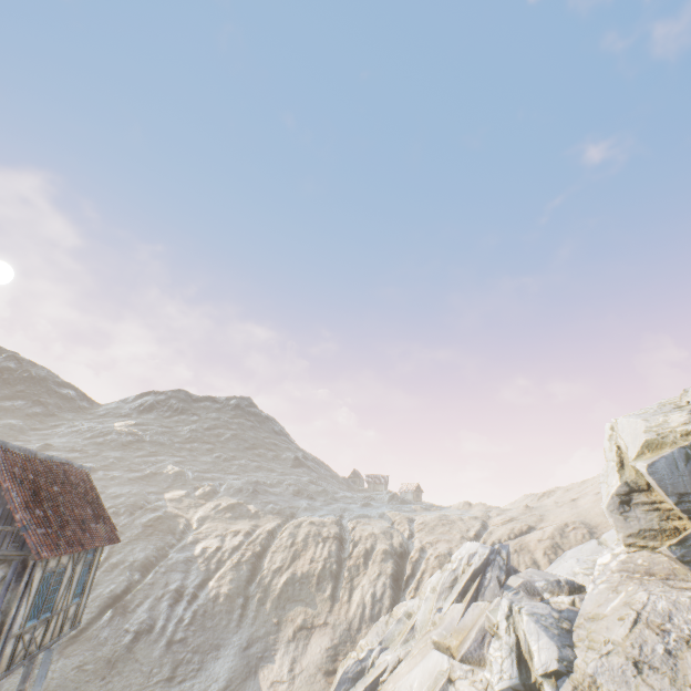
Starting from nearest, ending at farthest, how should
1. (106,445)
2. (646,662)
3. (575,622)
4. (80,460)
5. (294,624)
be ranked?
(646,662) → (575,622) → (294,624) → (80,460) → (106,445)

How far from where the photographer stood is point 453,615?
2566 centimetres

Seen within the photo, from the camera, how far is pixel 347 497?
249 feet

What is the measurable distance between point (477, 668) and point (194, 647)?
72.8 ft

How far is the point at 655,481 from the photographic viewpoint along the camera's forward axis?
759 inches

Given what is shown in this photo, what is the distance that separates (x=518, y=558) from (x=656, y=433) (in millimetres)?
23238

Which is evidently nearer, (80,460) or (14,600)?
(14,600)

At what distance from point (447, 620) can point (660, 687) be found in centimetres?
1329

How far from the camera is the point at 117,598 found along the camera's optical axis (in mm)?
32388

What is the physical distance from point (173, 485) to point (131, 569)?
90.0 feet

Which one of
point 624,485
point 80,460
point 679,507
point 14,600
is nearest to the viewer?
point 14,600

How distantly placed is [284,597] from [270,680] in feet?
28.3

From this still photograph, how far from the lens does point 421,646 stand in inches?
981

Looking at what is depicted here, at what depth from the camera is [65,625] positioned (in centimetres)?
1317

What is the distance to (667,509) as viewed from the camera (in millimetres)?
20292

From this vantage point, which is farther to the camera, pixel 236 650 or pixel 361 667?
pixel 236 650

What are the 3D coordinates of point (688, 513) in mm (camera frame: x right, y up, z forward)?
(18109, -8911, 18578)

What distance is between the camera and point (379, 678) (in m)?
25.0

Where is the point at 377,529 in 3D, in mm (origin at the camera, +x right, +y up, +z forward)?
(4433, -25950, 49529)

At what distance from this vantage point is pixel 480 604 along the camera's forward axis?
25.1 m

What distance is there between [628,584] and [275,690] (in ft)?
81.4

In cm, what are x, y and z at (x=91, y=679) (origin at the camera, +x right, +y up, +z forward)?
(-1774, -2338, 2481)
